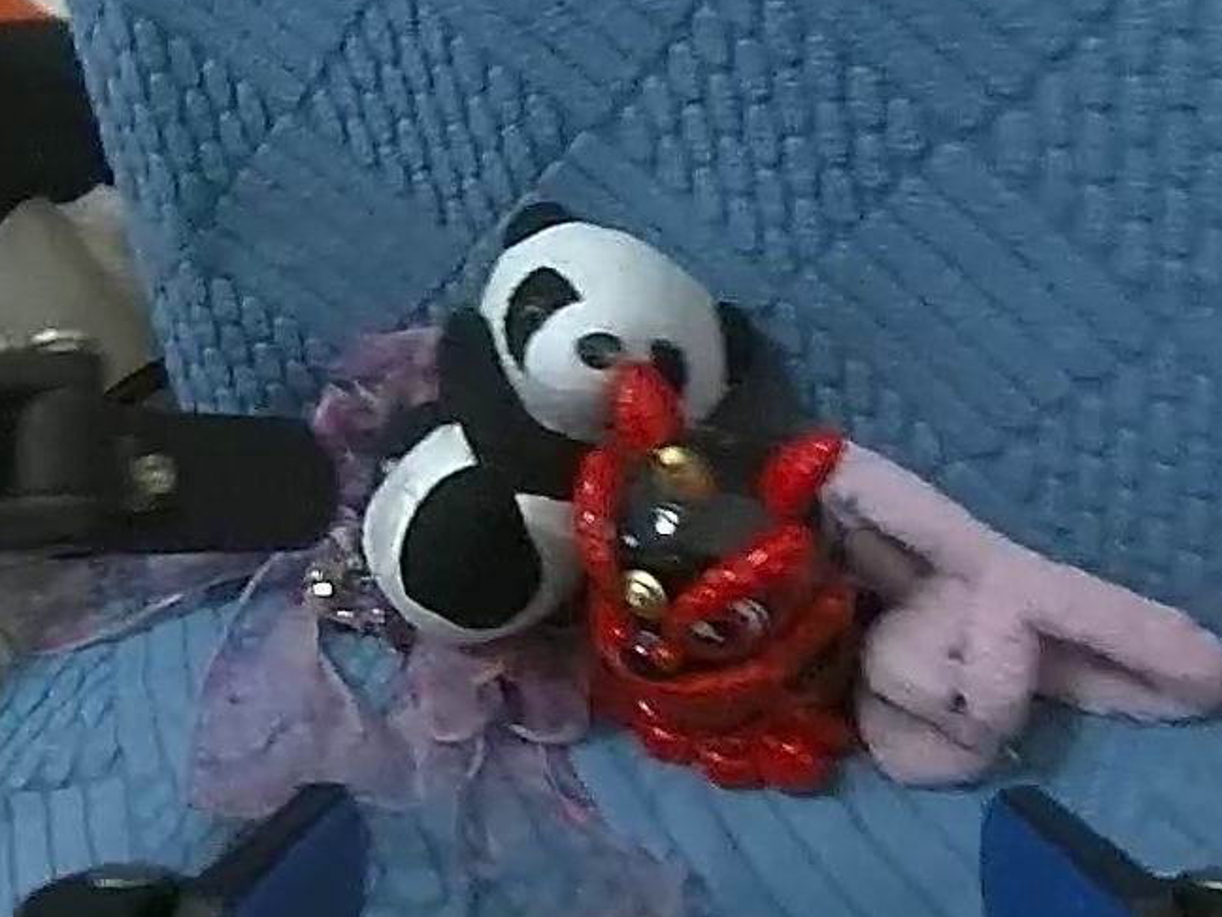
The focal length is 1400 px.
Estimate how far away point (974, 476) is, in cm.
31.1
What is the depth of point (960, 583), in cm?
29.8
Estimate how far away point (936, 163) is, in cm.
26.9
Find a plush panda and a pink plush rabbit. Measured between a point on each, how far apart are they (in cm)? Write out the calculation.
Plush panda: pixel (474, 506), depth ≈ 30.4 cm
Pink plush rabbit: pixel (987, 625), depth ≈ 28.8 cm
Offset in the image plane ≈ 11.2 cm
Depth offset = 30.4 - 28.8 = 1.6 cm
Total distance = √(offset in the image plane² + depth offset²) = √(11.2² + 1.6²) = 11.3 cm
